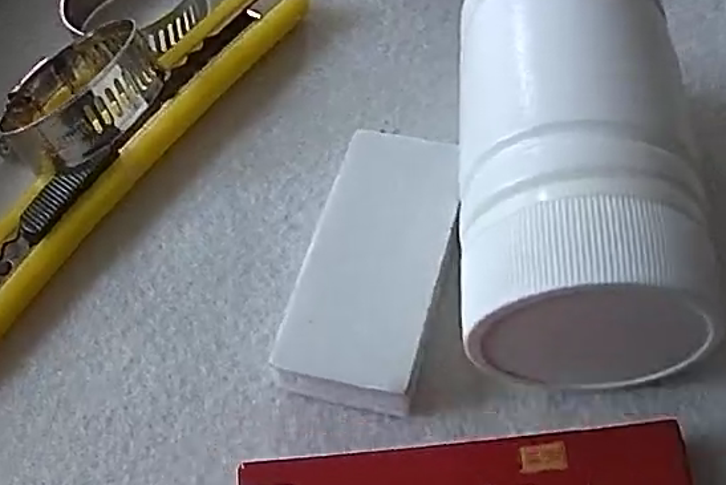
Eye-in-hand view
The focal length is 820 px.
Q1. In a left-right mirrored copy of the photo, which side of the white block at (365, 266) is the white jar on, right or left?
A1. left

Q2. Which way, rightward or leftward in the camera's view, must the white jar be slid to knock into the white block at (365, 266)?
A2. leftward

